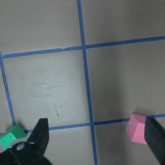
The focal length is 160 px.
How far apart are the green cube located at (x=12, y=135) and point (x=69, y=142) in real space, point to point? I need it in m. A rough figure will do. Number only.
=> 0.17
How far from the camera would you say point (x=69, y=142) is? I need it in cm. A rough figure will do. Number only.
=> 52
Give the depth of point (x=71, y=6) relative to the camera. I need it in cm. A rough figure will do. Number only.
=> 43
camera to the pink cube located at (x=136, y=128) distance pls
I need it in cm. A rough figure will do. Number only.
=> 44
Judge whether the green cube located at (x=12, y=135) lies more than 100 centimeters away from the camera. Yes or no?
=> no
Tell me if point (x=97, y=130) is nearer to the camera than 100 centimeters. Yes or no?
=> yes
